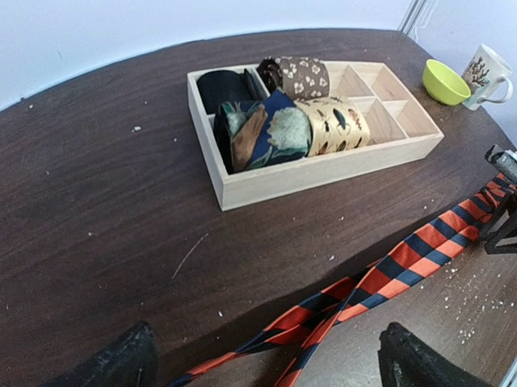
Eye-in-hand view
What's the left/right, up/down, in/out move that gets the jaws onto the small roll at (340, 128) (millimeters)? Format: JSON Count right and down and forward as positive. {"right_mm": 68, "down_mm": -49, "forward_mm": 189}
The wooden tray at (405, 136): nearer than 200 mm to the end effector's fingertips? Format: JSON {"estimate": false}
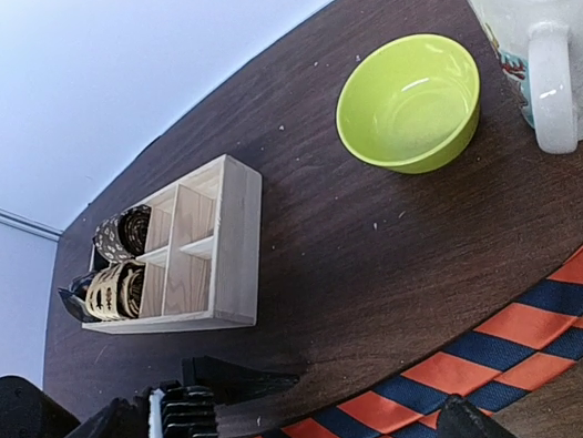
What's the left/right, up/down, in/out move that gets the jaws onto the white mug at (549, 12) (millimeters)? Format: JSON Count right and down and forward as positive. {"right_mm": 106, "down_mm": -120, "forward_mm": 70}
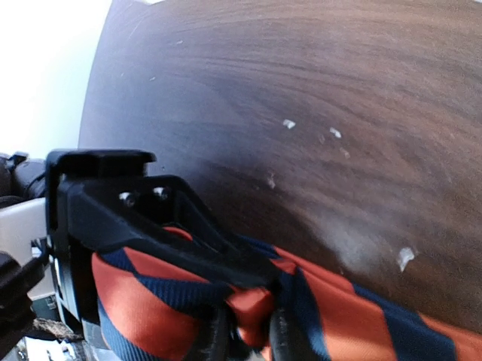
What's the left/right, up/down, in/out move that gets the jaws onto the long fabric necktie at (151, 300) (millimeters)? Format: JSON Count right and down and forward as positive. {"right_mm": -31, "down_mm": -24, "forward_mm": -13}
